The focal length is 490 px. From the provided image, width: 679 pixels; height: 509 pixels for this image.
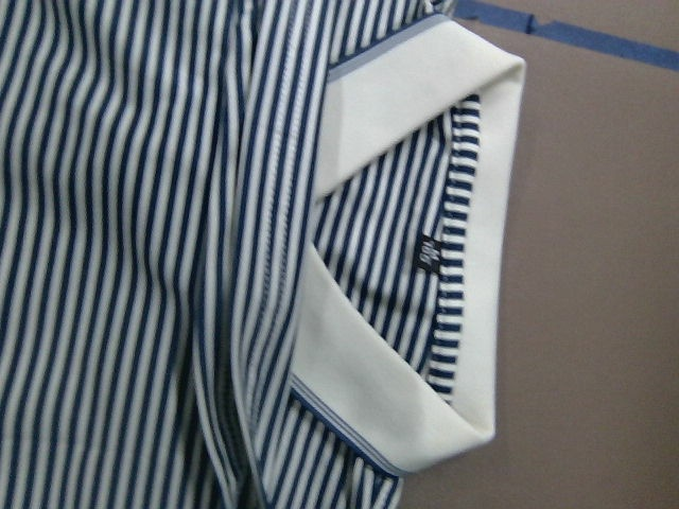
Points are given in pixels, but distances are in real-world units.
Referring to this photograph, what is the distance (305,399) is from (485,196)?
0.12m

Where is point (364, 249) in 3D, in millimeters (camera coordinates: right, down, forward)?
(10, -1, 209)

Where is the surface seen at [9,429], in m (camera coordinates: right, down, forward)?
(-0.124, 0.066, 0.182)

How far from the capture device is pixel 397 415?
0.20 meters

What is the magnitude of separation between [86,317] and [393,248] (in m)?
0.12

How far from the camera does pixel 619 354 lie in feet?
0.76

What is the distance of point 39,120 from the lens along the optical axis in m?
0.19

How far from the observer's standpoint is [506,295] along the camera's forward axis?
0.22 meters

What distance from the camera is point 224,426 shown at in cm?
19.1

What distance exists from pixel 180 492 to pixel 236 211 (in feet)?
0.37

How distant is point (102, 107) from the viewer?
0.19 meters

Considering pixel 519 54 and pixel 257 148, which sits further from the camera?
pixel 519 54

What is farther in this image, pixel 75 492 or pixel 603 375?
pixel 603 375

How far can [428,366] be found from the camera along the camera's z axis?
210mm

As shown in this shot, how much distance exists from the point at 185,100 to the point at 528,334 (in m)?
0.18

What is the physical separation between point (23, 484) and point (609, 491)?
250 millimetres

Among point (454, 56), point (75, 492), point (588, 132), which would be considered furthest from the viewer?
point (588, 132)

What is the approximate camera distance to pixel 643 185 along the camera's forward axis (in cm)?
23.9

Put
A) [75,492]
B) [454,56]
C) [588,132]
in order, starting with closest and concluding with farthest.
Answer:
1. [75,492]
2. [454,56]
3. [588,132]

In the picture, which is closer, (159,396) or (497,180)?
(159,396)

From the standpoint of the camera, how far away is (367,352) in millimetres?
203

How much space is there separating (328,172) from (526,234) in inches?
3.82

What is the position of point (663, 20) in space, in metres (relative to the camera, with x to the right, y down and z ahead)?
(0.163, -0.117, 0.246)
